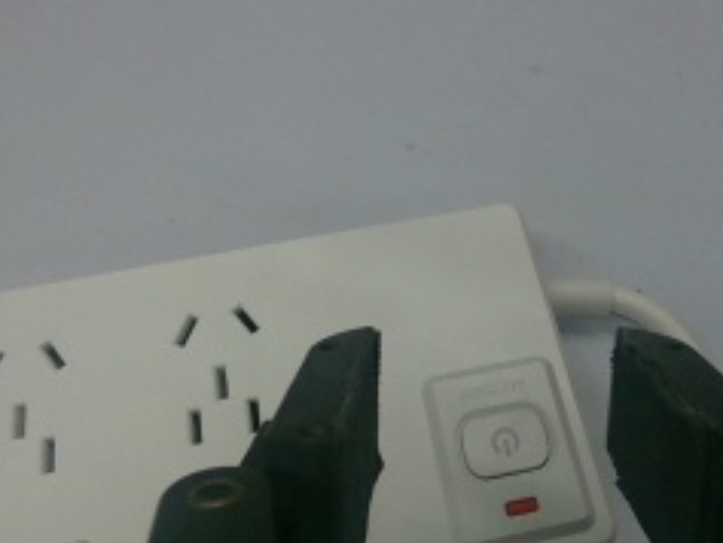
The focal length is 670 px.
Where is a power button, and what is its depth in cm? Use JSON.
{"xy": [498, 440], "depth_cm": 14.1}
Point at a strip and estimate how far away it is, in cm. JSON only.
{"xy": [96, 401], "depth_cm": 14.7}
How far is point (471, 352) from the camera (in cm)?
15.2
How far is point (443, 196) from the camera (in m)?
0.20
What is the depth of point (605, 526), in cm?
13.7
